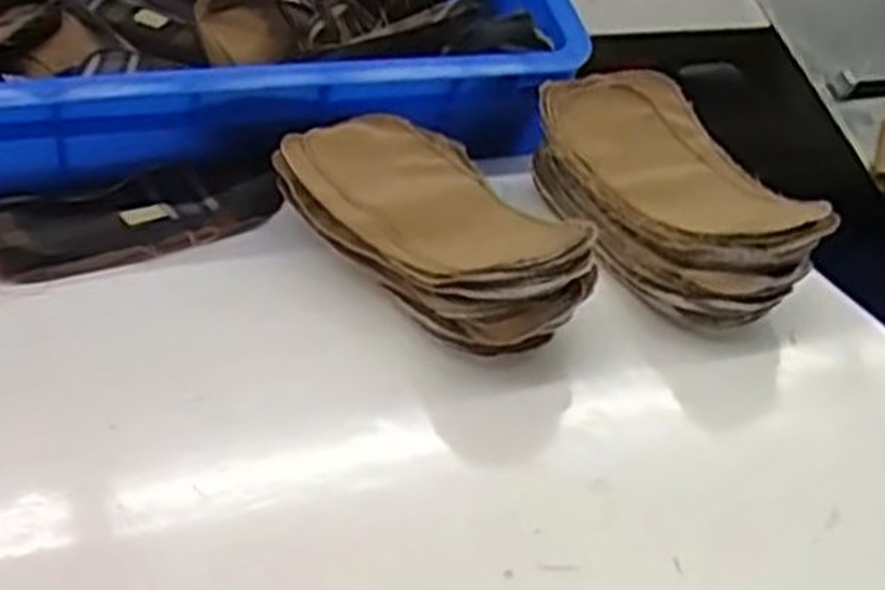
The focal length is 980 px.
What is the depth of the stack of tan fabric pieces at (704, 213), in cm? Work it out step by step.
Opposite edges: (539, 92), (792, 291)
Physical size ≈ 18.8 cm
Apparent size = sqrt((792 - 539)^2 + (291 - 92)^2) = 322 px
Depth = focal length * physical size / apparent size = 980 * 18.8 / 322 = 57.2 cm
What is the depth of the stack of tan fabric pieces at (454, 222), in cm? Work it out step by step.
Opposite edges: (286, 136), (570, 319)
Physical size ≈ 18.3 cm
Apparent size = sqrt((570 - 286)^2 + (319 - 136)^2) = 338 px
Depth = focal length * physical size / apparent size = 980 * 18.3 / 338 = 53.1 cm
